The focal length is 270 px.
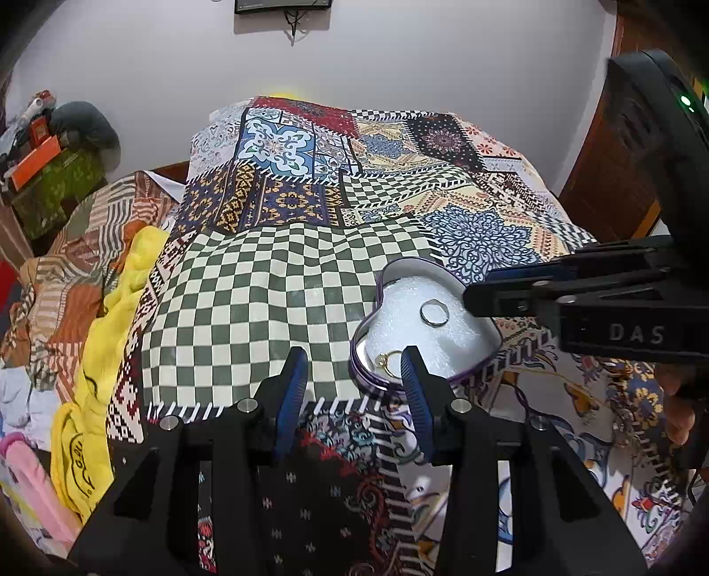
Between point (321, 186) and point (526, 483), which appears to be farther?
point (321, 186)

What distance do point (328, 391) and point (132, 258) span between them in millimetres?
349

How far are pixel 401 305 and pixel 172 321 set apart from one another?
17.4 centimetres

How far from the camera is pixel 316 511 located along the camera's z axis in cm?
10.9

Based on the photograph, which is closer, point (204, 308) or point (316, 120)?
point (204, 308)

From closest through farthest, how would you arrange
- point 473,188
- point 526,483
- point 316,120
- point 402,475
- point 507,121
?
point 526,483 → point 402,475 → point 473,188 → point 316,120 → point 507,121

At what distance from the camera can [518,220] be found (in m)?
0.27

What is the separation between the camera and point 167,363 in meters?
0.16

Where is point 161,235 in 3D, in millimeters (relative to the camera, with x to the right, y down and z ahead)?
(-288, -75, 326)

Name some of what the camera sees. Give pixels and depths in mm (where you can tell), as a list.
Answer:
- silver ring (434, 313)
- green box (58, 186)
- gold ring (384, 358)
- patchwork bedspread (275, 284): 209 mm
- heart-shaped box (401, 267): 201 mm
- wooden door (621, 177)

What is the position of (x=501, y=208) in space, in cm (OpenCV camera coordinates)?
(18.2, -9.6, 29.5)

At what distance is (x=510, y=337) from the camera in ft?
0.62

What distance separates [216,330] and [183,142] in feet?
4.41

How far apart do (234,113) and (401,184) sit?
1.120 feet

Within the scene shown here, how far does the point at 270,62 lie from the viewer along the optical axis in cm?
85.0

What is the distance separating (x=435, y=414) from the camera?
3.01 inches

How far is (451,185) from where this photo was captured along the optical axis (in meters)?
0.34

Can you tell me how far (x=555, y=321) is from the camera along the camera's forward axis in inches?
3.01
